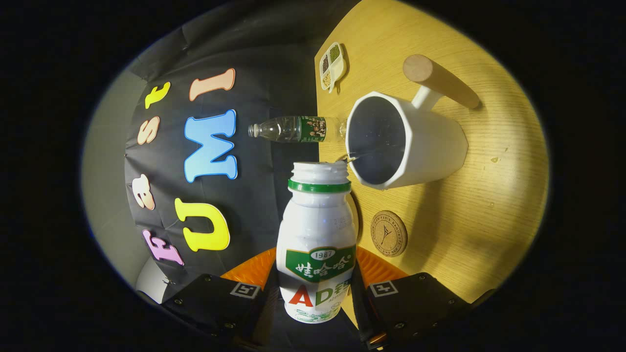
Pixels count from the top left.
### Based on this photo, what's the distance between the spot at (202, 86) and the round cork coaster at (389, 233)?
Approximately 97.9cm.

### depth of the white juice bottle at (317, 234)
Approximately 8.7cm.

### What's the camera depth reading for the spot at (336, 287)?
Approximately 9.2cm.

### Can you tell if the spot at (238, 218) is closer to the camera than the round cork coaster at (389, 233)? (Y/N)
N.

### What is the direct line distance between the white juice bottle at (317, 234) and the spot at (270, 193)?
Approximately 59.0cm.

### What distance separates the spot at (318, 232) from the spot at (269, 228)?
Approximately 64.6cm.

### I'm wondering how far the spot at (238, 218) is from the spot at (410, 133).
Approximately 71.4cm.

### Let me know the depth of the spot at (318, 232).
Approximately 8.8cm.

